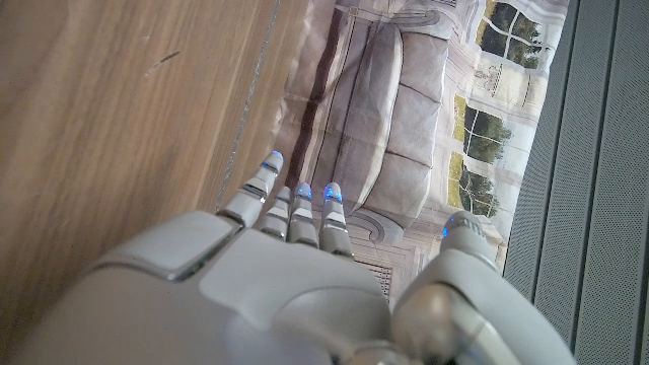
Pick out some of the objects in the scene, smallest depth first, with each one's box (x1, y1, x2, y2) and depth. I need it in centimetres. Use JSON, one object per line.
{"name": "printed room poster", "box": [275, 0, 568, 297], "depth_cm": 65.0}
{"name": "gray perforated panel", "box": [534, 1, 616, 348], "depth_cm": 115.7}
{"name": "gray perforated panel", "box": [504, 0, 578, 300], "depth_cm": 125.9}

